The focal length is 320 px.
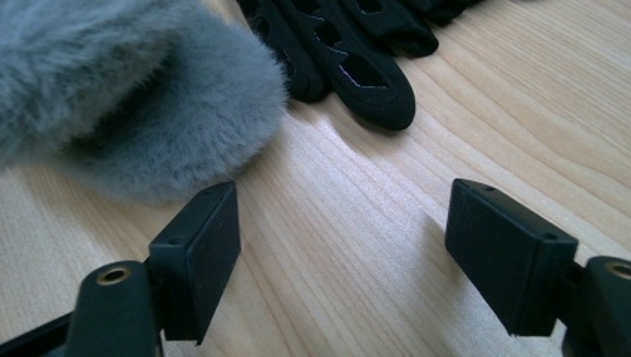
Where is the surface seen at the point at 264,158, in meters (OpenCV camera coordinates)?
(-0.019, -0.008, 0.122)

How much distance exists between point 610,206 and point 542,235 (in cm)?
7.7

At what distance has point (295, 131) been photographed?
0.13 metres

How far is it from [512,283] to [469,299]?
36mm

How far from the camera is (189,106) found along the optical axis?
101 millimetres

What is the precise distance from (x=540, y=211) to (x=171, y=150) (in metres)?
0.13

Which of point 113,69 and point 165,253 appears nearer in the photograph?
point 165,253

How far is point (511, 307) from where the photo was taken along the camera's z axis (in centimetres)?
6.8

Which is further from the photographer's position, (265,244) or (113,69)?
(265,244)

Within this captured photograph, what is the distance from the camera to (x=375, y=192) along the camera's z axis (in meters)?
0.12

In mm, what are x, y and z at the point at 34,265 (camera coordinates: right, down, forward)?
(-89, 28, 103)

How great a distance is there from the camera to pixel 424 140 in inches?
4.95

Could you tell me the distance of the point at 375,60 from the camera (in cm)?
12.8

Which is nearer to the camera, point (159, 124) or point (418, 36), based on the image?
point (159, 124)

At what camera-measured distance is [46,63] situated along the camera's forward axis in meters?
0.07

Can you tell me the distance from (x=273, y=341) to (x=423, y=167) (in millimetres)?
79

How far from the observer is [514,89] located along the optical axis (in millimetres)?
137

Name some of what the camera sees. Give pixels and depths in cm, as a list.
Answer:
- black gloves (350, 45): 12.8 cm
